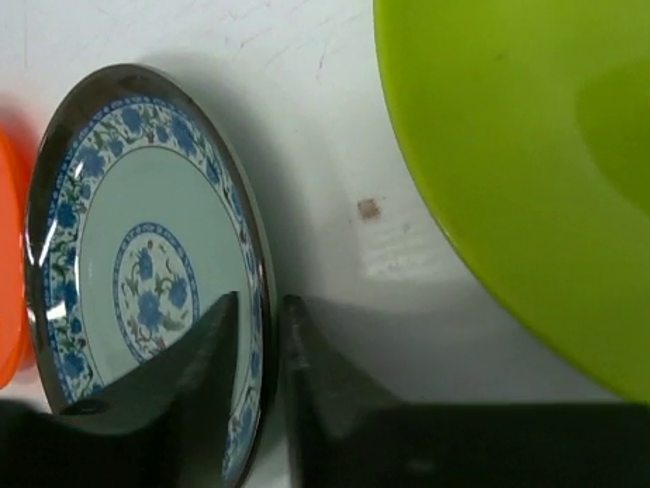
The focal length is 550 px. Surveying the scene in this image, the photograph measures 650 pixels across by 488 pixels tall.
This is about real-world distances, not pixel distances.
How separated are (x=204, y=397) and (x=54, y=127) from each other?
15.1cm

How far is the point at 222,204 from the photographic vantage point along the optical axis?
153mm

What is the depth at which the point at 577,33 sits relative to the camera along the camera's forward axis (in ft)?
0.305

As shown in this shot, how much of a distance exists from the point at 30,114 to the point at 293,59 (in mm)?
173

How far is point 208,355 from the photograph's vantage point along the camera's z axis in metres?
0.100

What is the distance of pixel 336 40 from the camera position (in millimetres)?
133

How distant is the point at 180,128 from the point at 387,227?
73 mm

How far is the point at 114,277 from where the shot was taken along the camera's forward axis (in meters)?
0.199

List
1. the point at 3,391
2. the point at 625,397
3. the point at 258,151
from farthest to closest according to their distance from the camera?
the point at 3,391 → the point at 258,151 → the point at 625,397

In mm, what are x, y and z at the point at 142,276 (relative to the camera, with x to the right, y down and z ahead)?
(-63, 11, 187)

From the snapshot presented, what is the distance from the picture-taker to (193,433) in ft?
0.277

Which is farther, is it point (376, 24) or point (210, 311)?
point (210, 311)

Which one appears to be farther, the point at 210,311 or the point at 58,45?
the point at 58,45

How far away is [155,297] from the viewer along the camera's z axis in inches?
7.19

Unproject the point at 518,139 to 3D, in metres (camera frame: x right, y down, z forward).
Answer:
(0.033, -0.018, 0.098)

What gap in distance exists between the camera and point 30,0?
0.811 ft

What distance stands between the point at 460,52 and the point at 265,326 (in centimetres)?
7.5

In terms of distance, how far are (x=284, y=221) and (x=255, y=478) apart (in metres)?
0.078

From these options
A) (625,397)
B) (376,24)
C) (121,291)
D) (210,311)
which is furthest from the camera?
(121,291)

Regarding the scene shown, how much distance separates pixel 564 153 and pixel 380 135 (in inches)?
1.71

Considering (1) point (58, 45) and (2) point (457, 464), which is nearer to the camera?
(2) point (457, 464)

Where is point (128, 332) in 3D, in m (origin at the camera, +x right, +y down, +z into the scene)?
(-0.072, 0.032, 0.195)

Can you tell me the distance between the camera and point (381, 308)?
0.129m
